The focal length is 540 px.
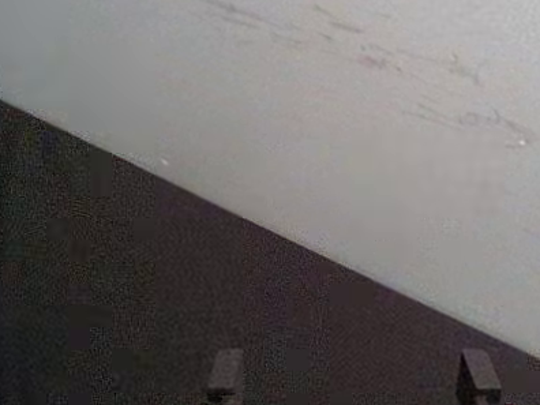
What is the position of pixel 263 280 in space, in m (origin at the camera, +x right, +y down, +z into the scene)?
(-0.004, 0.057, 0.400)

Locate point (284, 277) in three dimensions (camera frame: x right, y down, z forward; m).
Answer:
(0.011, 0.057, 0.408)

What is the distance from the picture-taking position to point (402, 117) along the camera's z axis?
1.291ft

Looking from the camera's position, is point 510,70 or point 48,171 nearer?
point 510,70

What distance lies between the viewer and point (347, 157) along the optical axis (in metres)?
0.423

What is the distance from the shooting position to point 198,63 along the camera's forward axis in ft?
1.455

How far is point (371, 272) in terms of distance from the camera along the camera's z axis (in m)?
0.452

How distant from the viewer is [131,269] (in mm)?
372

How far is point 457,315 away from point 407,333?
7.4 centimetres

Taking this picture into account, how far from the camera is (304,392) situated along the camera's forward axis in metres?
0.322

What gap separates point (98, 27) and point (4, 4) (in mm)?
98

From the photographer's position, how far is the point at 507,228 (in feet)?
1.288

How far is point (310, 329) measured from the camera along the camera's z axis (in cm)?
36.8

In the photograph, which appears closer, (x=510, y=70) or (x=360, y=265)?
(x=510, y=70)

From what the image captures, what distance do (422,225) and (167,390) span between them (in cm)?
22.9

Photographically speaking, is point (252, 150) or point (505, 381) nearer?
point (505, 381)

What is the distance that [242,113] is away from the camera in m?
0.445

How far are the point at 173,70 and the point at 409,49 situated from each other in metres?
0.196

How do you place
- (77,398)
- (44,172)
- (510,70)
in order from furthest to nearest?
(44,172), (510,70), (77,398)

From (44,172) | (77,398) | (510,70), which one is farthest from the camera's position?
(44,172)

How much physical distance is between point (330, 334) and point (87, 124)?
11.79 inches

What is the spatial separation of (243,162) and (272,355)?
179 millimetres

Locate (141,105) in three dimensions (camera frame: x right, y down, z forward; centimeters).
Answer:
(-11.1, -8.4, 48.0)
